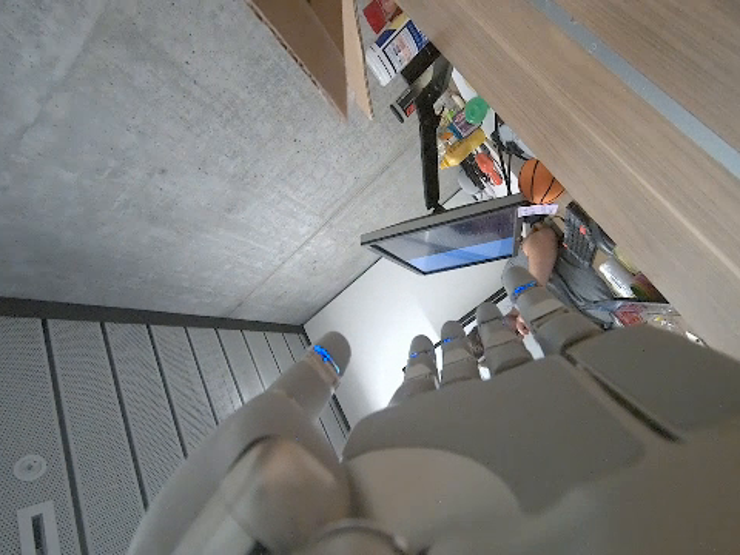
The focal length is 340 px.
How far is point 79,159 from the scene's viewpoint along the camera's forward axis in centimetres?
104.9

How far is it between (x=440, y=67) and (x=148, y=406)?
1600 millimetres

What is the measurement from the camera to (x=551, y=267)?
1462mm

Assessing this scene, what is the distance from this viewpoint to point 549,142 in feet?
1.521

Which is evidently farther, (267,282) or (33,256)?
(267,282)

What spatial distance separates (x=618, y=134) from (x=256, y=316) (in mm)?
2298

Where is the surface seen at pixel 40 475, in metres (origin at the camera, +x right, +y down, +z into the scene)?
(-1.030, 0.572, 1.059)

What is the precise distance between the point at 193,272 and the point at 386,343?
131.5cm

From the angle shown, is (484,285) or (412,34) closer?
(412,34)

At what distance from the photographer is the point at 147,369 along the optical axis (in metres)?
1.545

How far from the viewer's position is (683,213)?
0.991 feet

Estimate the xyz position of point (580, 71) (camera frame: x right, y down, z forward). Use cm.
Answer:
(19.0, -17.0, 31.3)

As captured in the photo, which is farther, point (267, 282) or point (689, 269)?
point (267, 282)

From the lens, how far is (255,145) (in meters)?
1.329

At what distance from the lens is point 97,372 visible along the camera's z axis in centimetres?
137.0

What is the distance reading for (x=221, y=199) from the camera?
1.442 m

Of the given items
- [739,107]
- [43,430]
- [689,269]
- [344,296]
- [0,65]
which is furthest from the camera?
[344,296]

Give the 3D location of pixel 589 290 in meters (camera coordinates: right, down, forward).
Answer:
(0.835, 0.048, 1.284)

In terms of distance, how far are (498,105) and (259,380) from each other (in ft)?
6.357

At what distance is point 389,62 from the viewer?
1085 millimetres

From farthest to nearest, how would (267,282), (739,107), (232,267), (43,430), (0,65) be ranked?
1. (267,282)
2. (232,267)
3. (43,430)
4. (0,65)
5. (739,107)

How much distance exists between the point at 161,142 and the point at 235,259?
2.331 ft

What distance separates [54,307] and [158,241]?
1.508 ft
